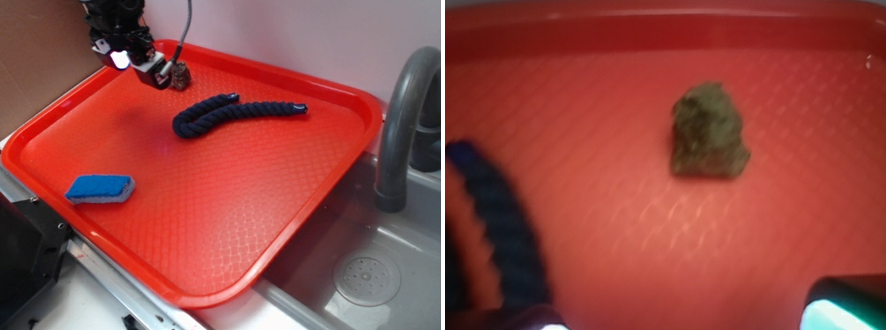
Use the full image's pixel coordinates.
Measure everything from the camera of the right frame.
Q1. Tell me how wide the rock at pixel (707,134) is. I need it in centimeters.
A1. Approximately 2.6 cm

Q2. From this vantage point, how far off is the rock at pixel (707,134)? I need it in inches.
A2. Approximately 4.2 in

